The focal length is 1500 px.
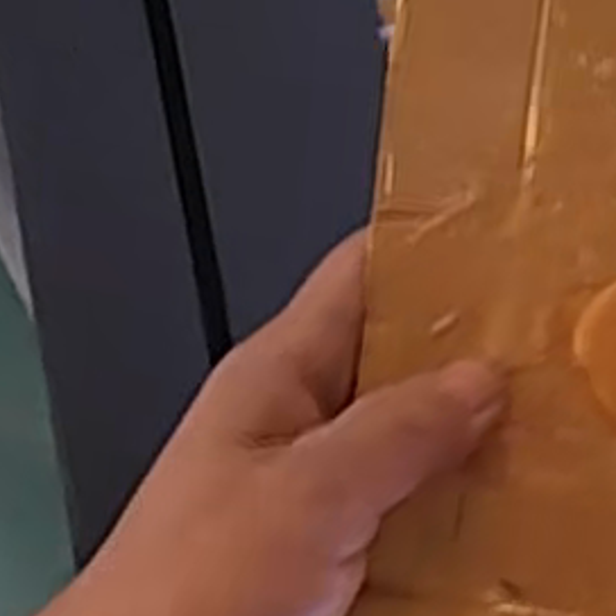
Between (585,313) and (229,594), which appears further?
(585,313)

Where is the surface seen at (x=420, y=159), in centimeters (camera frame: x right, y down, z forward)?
(2.4, -3.1, 31.5)

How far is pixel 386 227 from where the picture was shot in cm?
31.5

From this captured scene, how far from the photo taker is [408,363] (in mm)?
315

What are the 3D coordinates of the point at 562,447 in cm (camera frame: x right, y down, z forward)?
(5.3, 2.9, 31.2)

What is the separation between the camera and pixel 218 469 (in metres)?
0.287

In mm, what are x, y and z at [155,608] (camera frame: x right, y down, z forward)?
(-27, 54, 272)

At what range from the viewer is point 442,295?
1.035 feet

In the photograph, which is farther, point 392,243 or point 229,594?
point 392,243

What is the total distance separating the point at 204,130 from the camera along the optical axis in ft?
1.719

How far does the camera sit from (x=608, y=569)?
12.13 inches

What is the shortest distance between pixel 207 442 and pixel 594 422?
0.267 ft

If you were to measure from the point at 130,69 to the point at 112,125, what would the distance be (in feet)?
0.069

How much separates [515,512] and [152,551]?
3.06 inches

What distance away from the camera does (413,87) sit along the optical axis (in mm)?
312

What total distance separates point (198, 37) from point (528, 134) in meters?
0.235

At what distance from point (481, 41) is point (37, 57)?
0.240 metres

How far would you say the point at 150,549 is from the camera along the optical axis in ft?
0.929

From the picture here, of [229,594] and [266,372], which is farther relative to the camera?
[266,372]

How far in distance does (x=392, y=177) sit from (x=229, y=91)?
0.733ft

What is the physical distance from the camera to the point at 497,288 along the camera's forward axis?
316 mm
